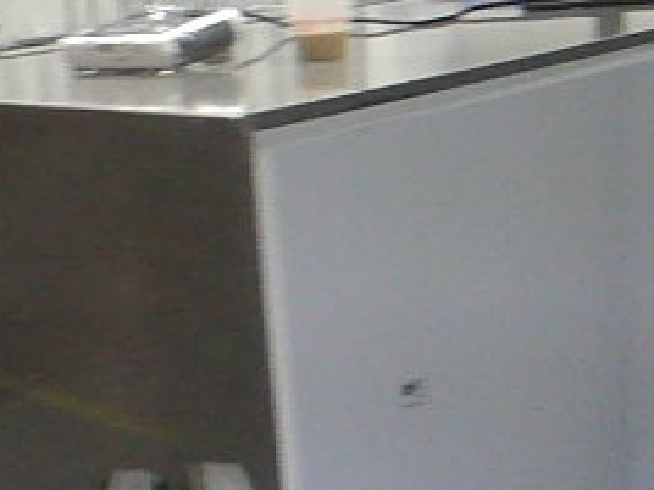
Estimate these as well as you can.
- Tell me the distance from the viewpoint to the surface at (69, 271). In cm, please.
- Roughly 104.2 cm from the viewpoint.
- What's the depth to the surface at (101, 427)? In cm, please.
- Roughly 107.3 cm.
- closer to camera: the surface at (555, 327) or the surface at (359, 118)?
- I'd say the surface at (359, 118).
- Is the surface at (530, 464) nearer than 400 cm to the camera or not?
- Yes
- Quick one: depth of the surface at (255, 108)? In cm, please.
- 91.0 cm.
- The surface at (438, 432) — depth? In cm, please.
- Estimated at 159.2 cm.
